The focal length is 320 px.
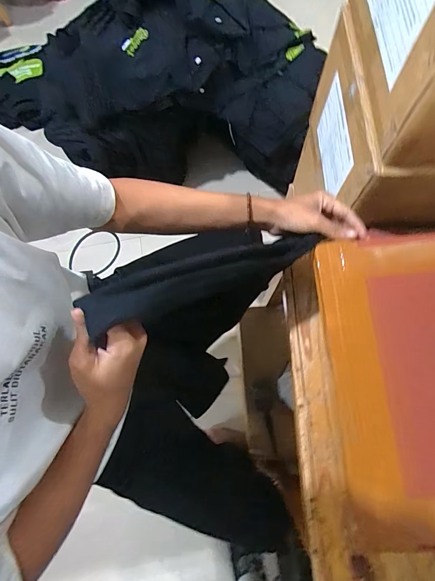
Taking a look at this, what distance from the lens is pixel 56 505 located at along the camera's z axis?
36.3cm

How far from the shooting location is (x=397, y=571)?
1.540 feet

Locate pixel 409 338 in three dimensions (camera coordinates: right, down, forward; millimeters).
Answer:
(286, 71, 482)

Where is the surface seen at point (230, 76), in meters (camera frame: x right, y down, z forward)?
(0.040, -0.649, 0.982)

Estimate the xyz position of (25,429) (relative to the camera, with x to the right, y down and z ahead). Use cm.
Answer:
(-19.7, 14.3, 33.2)

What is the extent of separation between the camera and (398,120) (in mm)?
411

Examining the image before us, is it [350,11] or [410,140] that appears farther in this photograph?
[350,11]

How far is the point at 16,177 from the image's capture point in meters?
0.310

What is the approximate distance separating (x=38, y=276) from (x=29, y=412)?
143 millimetres

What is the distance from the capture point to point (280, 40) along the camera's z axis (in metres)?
1.042

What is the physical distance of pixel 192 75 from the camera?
97.8 centimetres

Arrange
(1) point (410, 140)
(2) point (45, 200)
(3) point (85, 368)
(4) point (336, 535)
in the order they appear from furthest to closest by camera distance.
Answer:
(4) point (336, 535) → (1) point (410, 140) → (2) point (45, 200) → (3) point (85, 368)

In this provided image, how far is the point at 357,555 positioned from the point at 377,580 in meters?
0.039

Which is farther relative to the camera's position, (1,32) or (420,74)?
(1,32)

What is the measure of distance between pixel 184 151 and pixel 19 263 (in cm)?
97.6

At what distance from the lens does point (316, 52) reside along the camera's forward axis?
3.197 ft

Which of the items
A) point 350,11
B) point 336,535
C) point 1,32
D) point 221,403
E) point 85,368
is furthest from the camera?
point 1,32

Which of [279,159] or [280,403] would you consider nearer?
[280,403]

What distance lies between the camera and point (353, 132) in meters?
0.579

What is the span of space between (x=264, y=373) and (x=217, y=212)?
1.915ft

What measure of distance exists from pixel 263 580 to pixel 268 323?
655 mm

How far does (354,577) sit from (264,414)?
1.384ft

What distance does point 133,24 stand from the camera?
90.7 cm
